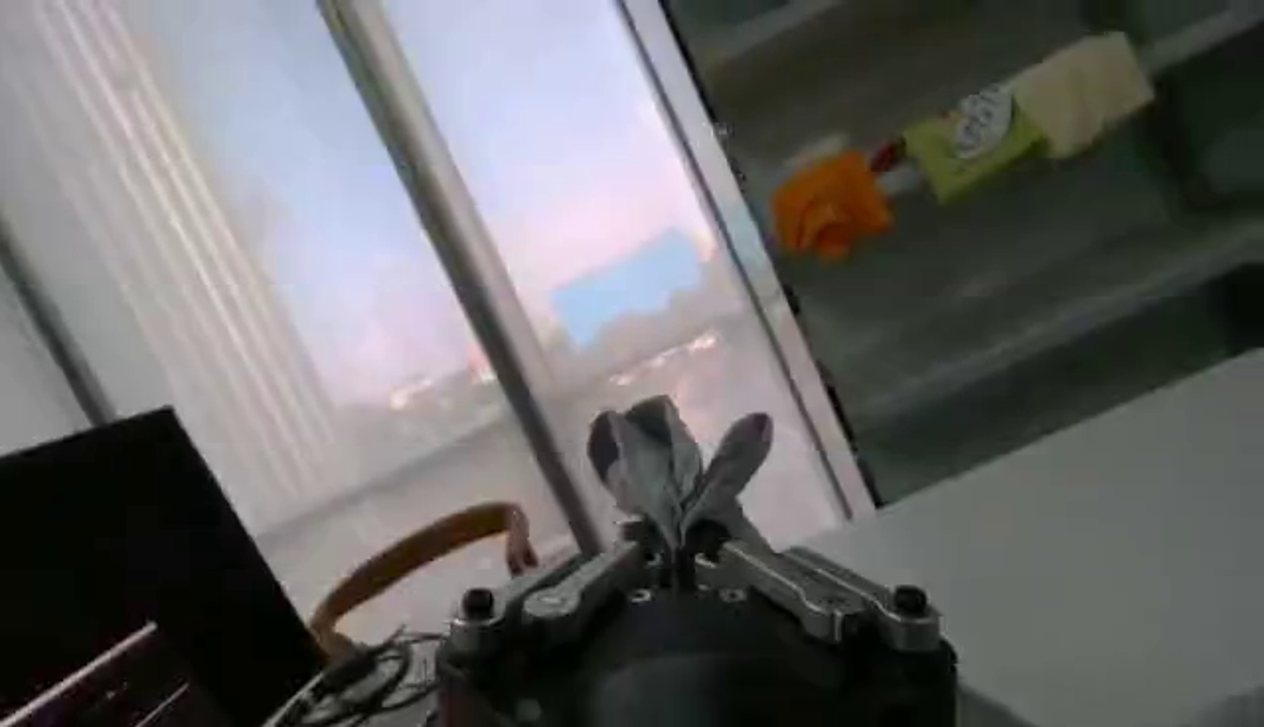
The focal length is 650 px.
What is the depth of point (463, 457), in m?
1.894
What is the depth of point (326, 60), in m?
1.750
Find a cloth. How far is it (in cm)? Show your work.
Position in the image: (1087, 87)
Edge pixels: (1034, 122), (1138, 61)
Size in pixels = √((1138 - 1034)² + (122 - 61)²) = 121 px
Real size ≈ 19.2 cm
Depth = focal length · real size / size in pixels = 650 · 19.2 / 121 = 103.1 cm
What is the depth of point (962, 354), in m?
1.195
